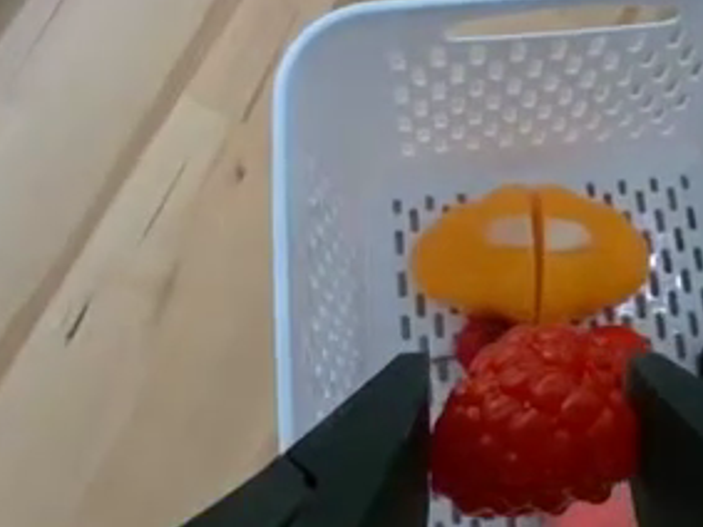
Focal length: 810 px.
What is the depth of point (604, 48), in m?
0.218
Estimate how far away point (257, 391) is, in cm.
25.7
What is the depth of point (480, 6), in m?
0.199
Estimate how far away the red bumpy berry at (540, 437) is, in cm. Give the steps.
Real span ≈ 2.4 cm
Edge pixels: (540, 324), (540, 513)
Span in pixels = 513 − 324 = 189 px
Depth = focal length × real span / span in pixels = 810 × 2.4 / 189 = 10.3 cm
